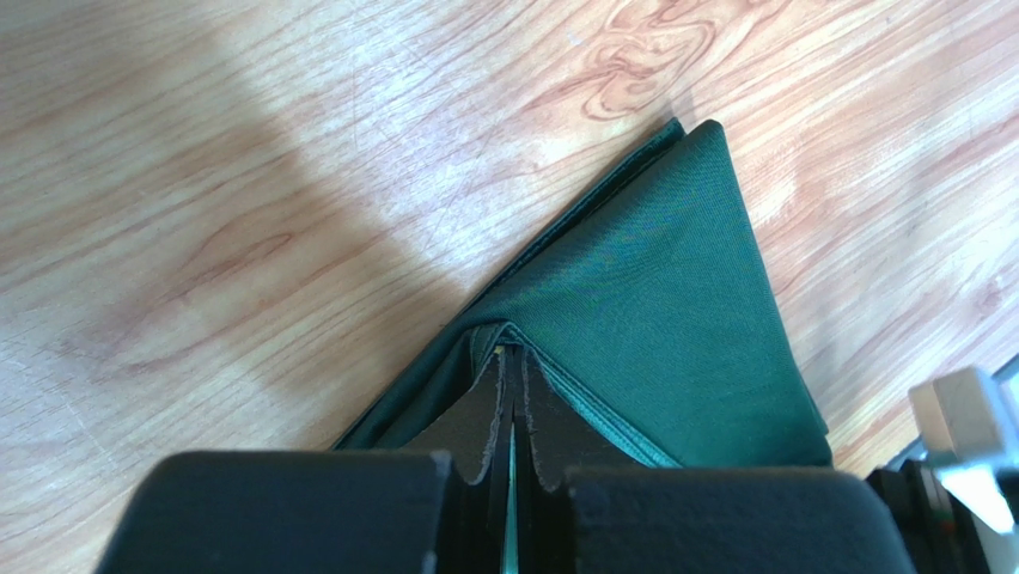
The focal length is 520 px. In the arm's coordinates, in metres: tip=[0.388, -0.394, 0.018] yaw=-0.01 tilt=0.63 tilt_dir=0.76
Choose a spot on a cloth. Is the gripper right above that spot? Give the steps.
Cloth: at (635, 298)
Where the gripper would land: (501, 341)
Error right in the image: about 0.049 m
Error up in the image: about 0.004 m
Image right, in the arm's axes = (cos(yaw), sin(yaw)) = (cos(-0.01), sin(-0.01)) = (1.000, -0.010)
Image up, in the arm's axes = (-sin(yaw), cos(yaw)) = (0.010, 1.000)
Move = error right * image right + error up * image up = 0.049 * (1.000, -0.010) + 0.004 * (0.010, 1.000) = (0.049, 0.004) m
New position = tip + move = (0.388, -0.394) + (0.049, 0.004) = (0.437, -0.390) m
Length of the move = sqrt(0.049^2 + 0.004^2) = 0.049 m
Lined up (within 0.02 m)? 0.049 >= 0.02, so no
